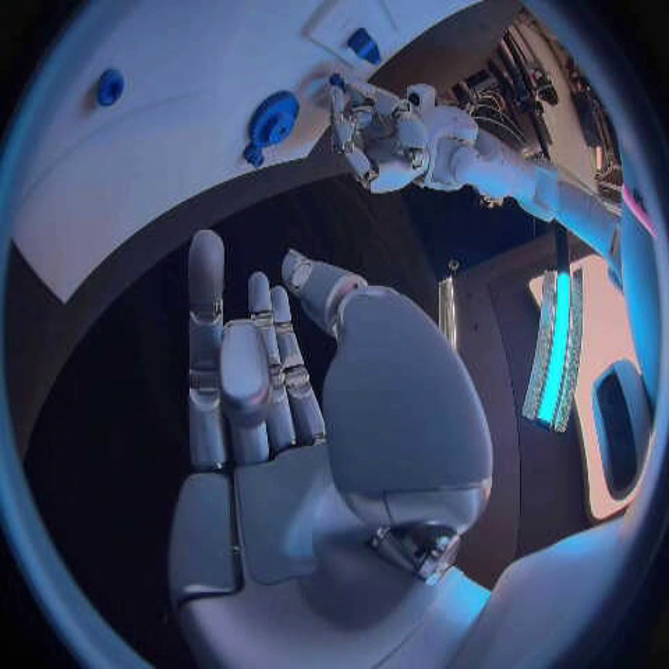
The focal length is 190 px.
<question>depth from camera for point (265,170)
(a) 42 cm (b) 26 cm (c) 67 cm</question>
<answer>(b) 26 cm</answer>
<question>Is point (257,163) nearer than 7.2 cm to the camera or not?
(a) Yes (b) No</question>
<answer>(b) No</answer>
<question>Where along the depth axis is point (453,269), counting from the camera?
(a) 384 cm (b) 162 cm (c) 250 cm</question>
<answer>(c) 250 cm</answer>
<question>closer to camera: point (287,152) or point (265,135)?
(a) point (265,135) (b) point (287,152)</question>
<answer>(a) point (265,135)</answer>
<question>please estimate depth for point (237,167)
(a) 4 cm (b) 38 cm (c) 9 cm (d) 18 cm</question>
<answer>(d) 18 cm</answer>
